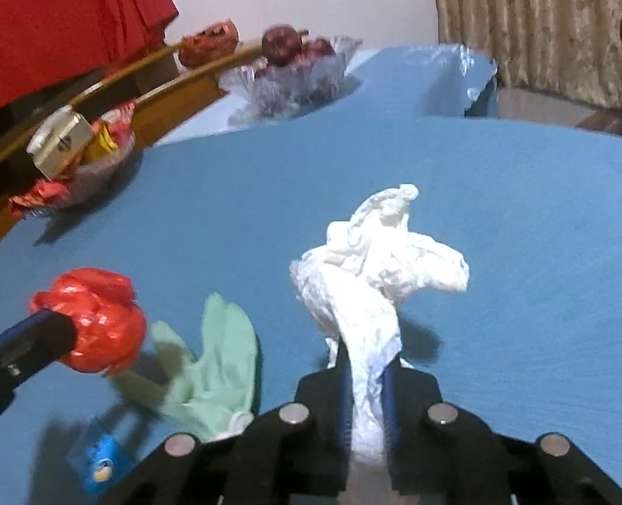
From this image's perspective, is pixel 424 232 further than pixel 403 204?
Yes

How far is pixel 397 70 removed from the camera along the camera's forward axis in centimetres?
66.2

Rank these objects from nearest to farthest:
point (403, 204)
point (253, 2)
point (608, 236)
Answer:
1. point (403, 204)
2. point (608, 236)
3. point (253, 2)

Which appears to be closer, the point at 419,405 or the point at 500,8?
the point at 419,405

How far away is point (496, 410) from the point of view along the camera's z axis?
0.497ft

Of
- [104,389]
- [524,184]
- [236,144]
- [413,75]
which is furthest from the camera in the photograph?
[413,75]

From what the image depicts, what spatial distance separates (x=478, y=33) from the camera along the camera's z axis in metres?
1.767

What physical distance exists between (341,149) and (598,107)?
184.6 centimetres

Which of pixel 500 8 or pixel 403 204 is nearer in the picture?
pixel 403 204

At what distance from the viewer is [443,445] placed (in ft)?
0.221

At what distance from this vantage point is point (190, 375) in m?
0.203

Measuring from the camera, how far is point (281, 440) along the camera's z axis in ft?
0.231

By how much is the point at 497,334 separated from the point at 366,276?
10.7 centimetres

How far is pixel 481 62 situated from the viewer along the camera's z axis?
736 millimetres

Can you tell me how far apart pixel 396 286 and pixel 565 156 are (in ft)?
0.884

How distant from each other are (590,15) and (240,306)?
2.035 meters

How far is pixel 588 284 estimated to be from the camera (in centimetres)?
18.3

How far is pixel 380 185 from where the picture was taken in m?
0.329

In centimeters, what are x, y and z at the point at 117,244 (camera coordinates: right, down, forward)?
(-24.9, -1.0, 42.0)

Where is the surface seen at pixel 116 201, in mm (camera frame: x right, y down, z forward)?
(-327, -83, 542)

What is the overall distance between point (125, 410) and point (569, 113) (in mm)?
1962

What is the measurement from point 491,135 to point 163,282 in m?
0.353

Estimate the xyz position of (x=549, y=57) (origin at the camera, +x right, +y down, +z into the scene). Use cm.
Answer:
(125.2, -108.9, 146.1)
